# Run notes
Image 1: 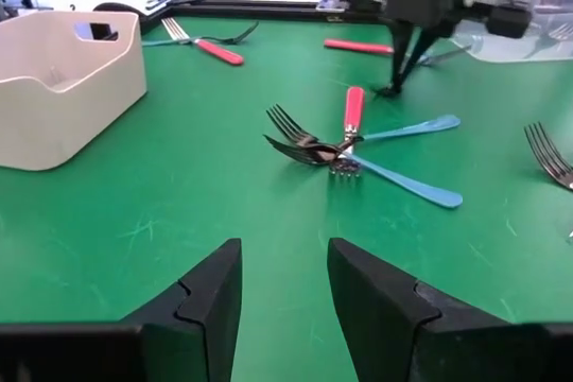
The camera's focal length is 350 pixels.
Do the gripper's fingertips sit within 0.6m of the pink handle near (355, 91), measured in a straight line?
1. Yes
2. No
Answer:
1. Yes
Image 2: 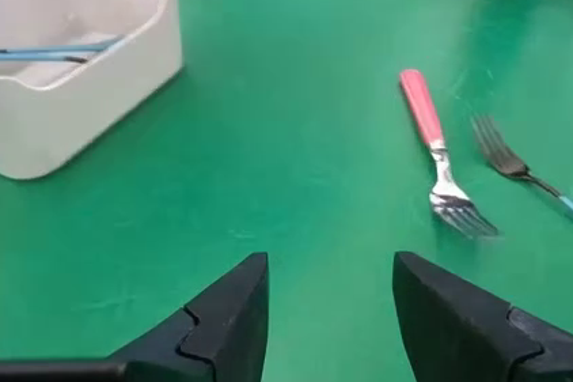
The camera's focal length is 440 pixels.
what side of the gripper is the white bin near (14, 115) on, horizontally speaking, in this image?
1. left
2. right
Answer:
1. left
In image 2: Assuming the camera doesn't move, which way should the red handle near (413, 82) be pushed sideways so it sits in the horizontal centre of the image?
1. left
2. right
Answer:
1. left
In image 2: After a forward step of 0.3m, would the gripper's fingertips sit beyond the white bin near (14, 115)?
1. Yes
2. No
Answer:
1. Yes
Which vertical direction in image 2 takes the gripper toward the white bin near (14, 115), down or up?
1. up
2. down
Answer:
1. up
